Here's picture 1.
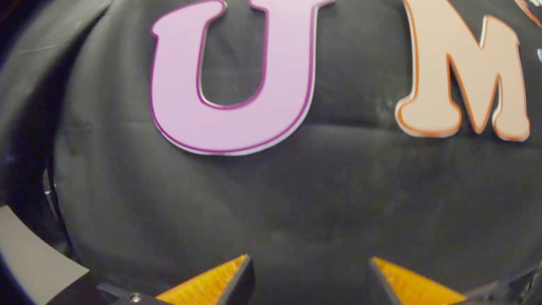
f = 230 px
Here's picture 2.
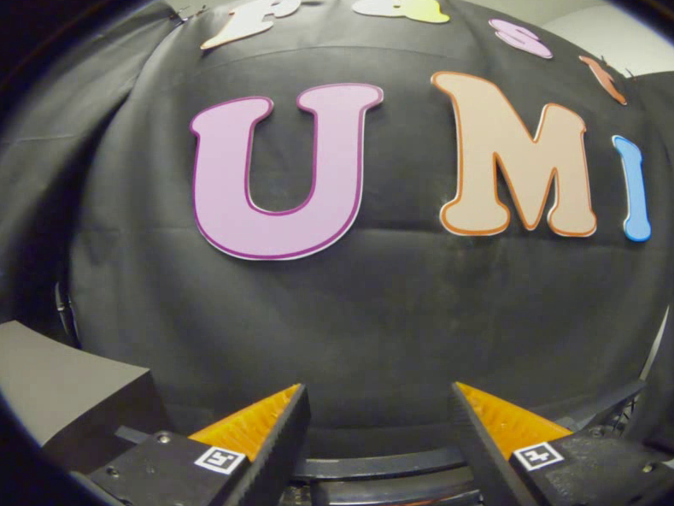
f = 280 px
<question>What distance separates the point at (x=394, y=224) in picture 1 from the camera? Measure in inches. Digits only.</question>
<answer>10.7</answer>
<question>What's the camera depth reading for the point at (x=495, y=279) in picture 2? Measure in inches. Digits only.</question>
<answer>13.9</answer>
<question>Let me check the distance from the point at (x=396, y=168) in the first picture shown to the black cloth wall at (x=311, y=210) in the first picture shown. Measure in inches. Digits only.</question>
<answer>5.2</answer>
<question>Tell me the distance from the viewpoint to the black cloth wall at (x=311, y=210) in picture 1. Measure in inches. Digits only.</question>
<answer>11.5</answer>
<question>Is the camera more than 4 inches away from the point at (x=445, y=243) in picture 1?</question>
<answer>Yes.</answer>
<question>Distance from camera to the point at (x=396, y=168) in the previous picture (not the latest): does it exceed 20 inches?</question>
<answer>No.</answer>
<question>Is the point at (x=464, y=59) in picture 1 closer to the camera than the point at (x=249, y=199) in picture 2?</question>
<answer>Yes.</answer>
